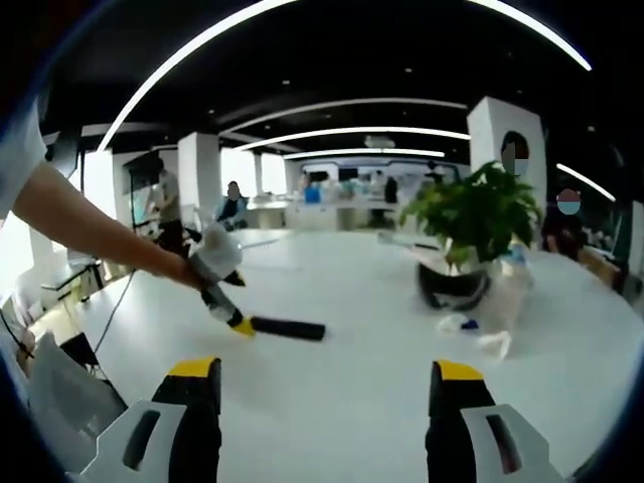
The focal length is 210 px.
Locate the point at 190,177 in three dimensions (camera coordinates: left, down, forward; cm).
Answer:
(227.6, -140.4, 292.3)

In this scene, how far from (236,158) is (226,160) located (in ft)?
0.944

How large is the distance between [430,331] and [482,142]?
267.2 centimetres

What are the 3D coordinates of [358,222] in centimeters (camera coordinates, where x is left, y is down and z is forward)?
(-58.8, -62.8, 356.1)

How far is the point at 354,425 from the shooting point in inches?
7.61

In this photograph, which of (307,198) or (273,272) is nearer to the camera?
(273,272)

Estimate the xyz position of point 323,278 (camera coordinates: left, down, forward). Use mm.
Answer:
(2, 52, 596)

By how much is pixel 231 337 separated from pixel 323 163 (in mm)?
4678

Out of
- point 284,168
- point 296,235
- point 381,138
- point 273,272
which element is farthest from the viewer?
point 284,168

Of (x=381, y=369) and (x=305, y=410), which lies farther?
(x=381, y=369)

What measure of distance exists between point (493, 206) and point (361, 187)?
11.544ft

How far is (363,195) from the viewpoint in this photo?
3.415 m

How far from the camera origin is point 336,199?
3.179m

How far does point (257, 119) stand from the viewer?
114.50 inches

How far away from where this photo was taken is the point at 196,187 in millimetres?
2952

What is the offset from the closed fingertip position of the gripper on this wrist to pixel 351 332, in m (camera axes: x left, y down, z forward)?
(-0.038, 0.076, 0.239)

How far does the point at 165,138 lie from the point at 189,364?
4409mm

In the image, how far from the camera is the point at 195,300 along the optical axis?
1.575ft

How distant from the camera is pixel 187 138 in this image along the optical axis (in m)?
2.710

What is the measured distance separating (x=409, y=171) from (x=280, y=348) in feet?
14.760

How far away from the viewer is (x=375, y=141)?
402.5 cm

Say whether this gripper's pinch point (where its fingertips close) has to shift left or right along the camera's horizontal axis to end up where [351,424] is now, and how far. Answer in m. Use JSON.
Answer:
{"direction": "right", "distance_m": 0.021}

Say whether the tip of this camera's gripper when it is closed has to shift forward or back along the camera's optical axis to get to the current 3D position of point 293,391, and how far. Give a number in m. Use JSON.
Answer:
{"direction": "forward", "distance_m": 0.119}

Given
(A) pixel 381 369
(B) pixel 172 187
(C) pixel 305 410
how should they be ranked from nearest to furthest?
(C) pixel 305 410 → (A) pixel 381 369 → (B) pixel 172 187

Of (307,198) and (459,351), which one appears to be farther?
(307,198)

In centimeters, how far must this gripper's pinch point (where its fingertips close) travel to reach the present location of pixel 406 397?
18.5

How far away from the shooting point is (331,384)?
258mm
